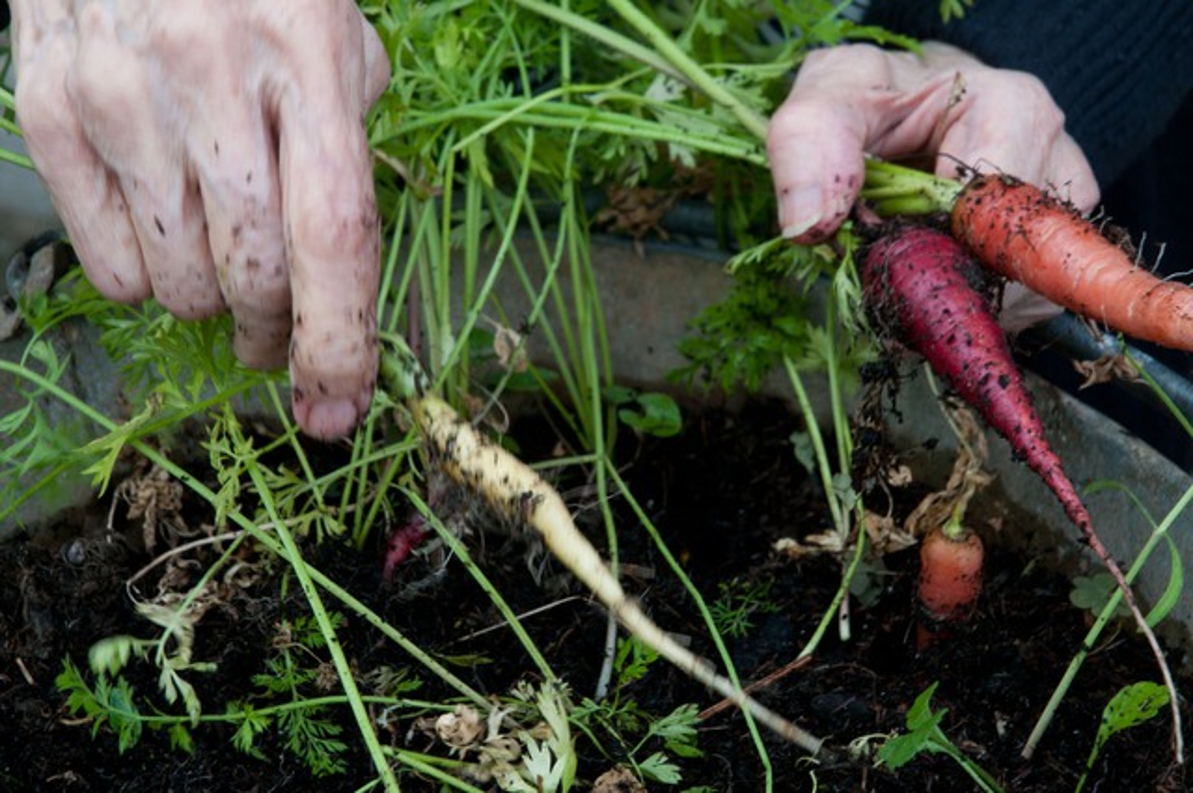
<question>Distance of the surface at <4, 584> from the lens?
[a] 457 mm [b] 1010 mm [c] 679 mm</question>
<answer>[a]</answer>
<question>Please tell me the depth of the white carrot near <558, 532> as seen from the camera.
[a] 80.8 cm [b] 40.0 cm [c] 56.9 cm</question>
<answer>[b]</answer>
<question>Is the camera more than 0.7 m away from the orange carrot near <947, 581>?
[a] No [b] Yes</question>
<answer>[a]</answer>
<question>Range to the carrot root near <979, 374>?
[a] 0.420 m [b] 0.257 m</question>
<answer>[a]</answer>
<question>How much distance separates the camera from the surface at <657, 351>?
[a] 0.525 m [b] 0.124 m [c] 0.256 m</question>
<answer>[a]</answer>
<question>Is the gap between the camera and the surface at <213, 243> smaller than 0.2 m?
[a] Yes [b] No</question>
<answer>[b]</answer>
